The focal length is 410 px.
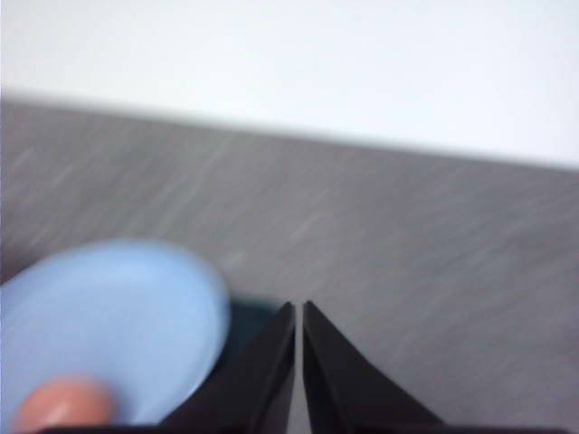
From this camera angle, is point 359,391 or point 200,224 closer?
point 359,391

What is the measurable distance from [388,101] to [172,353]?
526mm

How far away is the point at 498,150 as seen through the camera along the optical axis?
71.0 cm

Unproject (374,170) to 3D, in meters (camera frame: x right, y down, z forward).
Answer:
(0.127, -0.075, 0.676)

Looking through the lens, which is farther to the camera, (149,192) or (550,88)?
(550,88)

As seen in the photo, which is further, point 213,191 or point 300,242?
point 213,191

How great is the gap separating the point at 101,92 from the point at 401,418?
804 millimetres

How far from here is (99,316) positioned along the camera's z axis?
14.56 inches

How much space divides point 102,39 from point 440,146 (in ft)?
1.968

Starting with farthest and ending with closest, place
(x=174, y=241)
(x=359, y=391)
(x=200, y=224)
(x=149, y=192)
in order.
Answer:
(x=149, y=192), (x=200, y=224), (x=174, y=241), (x=359, y=391)

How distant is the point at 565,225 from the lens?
58.3cm

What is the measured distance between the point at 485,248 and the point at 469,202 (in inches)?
4.41

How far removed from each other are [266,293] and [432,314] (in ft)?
0.564

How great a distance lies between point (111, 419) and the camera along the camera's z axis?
0.292 meters

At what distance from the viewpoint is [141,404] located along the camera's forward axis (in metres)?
0.310

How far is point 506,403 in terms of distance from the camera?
342mm

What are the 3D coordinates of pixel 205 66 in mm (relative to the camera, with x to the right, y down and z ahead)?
(-154, -251, 689)

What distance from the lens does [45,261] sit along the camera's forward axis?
1.437 feet

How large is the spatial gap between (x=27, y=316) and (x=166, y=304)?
11.4 cm

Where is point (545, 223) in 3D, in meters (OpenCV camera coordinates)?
(0.352, 0.011, 0.583)

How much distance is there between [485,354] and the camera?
38.2 centimetres

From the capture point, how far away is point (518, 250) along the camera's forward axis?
1.719 ft

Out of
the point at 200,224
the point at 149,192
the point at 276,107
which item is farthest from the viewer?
the point at 276,107
